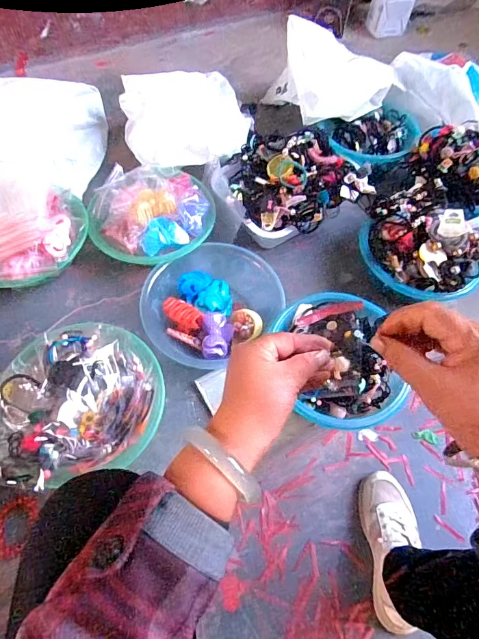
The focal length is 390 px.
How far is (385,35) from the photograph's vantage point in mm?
1259

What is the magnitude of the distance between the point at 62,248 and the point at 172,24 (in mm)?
930

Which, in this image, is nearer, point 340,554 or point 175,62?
point 340,554

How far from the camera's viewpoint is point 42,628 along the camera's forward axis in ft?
0.78

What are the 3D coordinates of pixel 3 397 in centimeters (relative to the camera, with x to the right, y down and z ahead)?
(-33.0, 11.0, 54.3)

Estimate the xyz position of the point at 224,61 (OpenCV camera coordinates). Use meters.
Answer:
(-0.047, -0.826, 1.239)

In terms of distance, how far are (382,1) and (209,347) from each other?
1267mm

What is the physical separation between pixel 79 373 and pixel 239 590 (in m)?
0.47

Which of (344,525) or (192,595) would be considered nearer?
(192,595)

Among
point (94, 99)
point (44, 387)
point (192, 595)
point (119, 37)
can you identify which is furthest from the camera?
point (119, 37)

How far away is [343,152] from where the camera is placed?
0.84 meters

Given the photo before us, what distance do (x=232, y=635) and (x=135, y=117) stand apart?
1019mm

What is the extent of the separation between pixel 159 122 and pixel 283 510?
2.799ft

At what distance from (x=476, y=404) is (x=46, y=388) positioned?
51.0cm

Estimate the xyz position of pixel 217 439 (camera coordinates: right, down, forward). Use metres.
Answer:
(-0.016, 0.088, 0.285)

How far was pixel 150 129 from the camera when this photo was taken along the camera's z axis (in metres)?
0.86

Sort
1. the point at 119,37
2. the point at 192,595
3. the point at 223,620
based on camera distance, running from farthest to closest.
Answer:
1. the point at 119,37
2. the point at 223,620
3. the point at 192,595

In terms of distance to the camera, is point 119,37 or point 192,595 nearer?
point 192,595

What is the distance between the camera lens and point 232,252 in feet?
2.37

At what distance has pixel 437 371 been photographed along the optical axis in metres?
0.27

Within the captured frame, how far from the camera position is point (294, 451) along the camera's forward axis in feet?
2.56

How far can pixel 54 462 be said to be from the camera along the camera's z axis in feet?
1.69

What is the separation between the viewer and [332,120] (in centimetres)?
88.5
